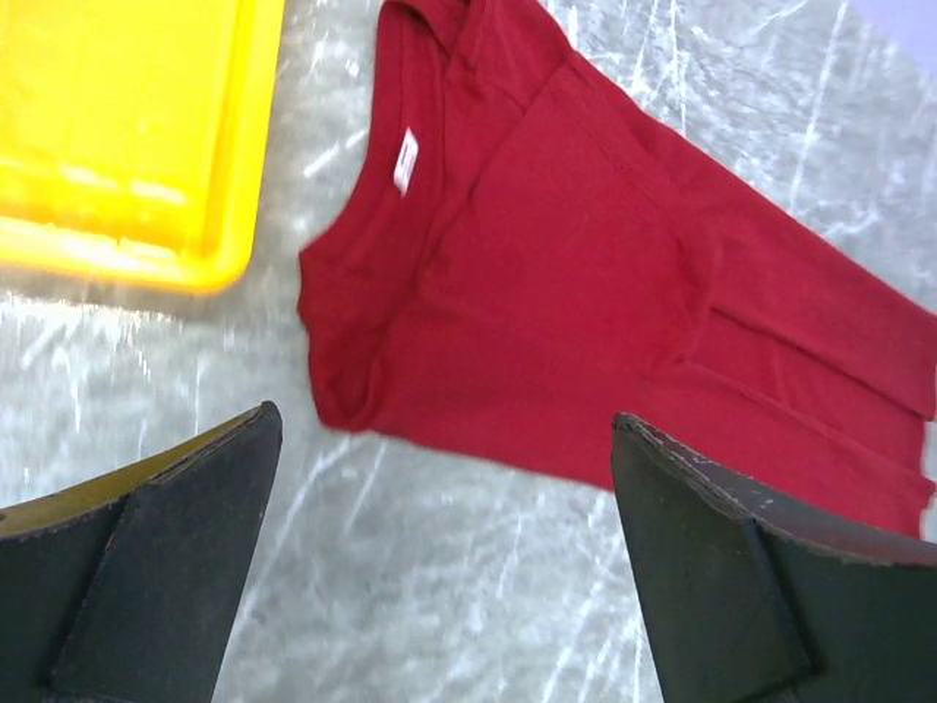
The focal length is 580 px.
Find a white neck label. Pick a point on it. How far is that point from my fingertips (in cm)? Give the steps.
Where the fingertips would meet: pixel (443, 423), depth: about 14.9 cm
White neck label: pixel (407, 150), depth: about 30.4 cm
Ahead = object depth - fingertip depth = 30.4 - 14.9 = 15.5 cm
Right of the fingertips: about -2.5 cm
Down from the fingertips: about -12.7 cm
Distance = sqrt(ahead^2 + right^2 + down^2) = sqrt(15.5^2 + (-2.5)^2 + (-12.7)^2) = 20.2 cm
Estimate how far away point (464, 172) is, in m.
0.327
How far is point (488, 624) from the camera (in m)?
0.335
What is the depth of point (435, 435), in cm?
31.4
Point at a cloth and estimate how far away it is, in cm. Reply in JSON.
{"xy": [538, 267], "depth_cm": 34.5}
